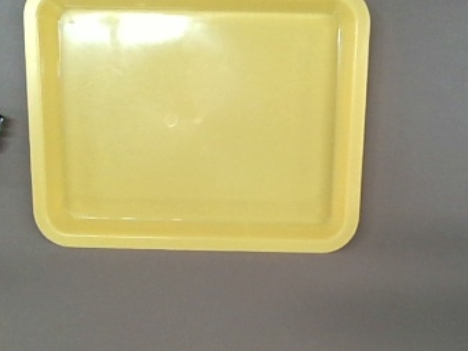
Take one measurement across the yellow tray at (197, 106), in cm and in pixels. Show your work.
True span ~ 33.5 cm
Edges: (28, 111), (363, 118)
Span in the image = sqrt((363 - 28)**2 + (118 - 111)**2) = 335 px
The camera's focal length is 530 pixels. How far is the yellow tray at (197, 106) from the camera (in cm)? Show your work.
Distance from the camera = focal length * true span / span in the image = 530 * 33.5 / 335 = 53.0 cm
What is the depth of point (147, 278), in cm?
58.7
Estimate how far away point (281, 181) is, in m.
0.566
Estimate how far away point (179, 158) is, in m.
0.563
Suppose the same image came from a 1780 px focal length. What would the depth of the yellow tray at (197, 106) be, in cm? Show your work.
Distance from the camera = focal length * true span / span in the image = 1780 * 33.5 / 335 = 178.0 cm
